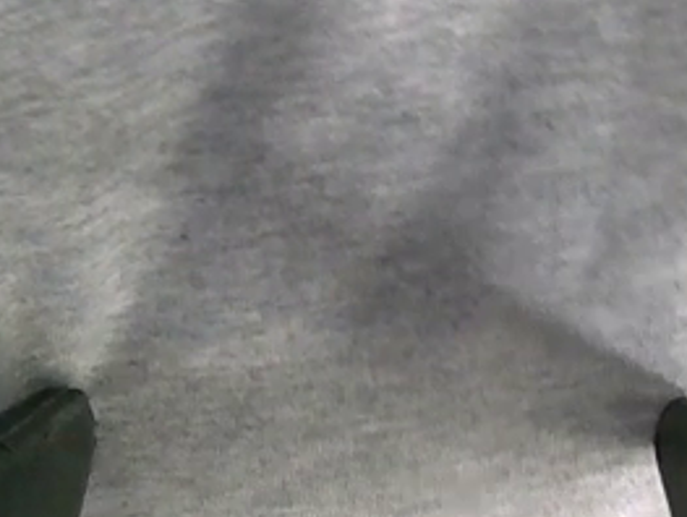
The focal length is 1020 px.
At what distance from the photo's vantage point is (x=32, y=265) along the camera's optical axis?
0.13 m

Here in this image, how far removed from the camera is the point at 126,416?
140 mm

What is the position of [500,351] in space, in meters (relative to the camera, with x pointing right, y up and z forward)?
(0.022, -0.013, 0.144)

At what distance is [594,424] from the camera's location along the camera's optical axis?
14.8 centimetres

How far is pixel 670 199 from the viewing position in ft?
0.46

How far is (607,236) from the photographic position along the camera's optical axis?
0.14 meters

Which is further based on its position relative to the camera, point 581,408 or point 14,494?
point 581,408

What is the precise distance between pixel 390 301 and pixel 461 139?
0.02 metres

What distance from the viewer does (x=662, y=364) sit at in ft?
0.47

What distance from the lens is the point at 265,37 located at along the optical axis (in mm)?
127

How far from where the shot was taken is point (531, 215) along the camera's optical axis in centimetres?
13.8

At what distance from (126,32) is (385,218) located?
41 mm

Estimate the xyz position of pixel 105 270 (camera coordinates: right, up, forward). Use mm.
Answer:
(-30, -2, 131)

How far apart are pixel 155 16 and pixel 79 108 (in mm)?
14

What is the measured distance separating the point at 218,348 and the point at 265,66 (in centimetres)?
3.9

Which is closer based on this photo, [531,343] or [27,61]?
[27,61]

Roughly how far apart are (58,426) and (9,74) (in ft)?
0.15

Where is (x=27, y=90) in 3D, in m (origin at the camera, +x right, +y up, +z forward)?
(-0.037, 0.020, 0.121)

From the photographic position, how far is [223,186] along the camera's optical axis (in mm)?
132

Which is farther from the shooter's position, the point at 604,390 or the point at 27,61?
the point at 604,390

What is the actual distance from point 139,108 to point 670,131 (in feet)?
0.23
